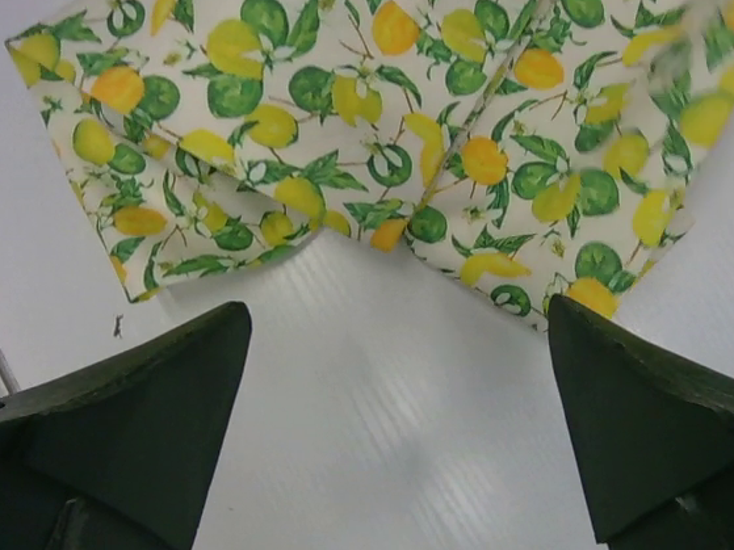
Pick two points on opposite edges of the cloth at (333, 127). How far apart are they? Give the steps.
True span: about 32.4 cm
Opposite edges: (47, 127), (722, 127)
Apparent span = 722 - 47 = 675 px
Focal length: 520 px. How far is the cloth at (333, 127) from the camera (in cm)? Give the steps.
Distance from the camera = focal length * true span / apparent span = 520 * 32.4 / 675 = 25.0 cm
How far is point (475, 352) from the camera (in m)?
0.252
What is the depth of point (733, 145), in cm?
23.7
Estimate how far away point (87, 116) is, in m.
0.261
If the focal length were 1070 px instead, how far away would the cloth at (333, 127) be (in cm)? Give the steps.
Distance from the camera = focal length * true span / apparent span = 1070 * 32.4 / 675 = 51.4 cm
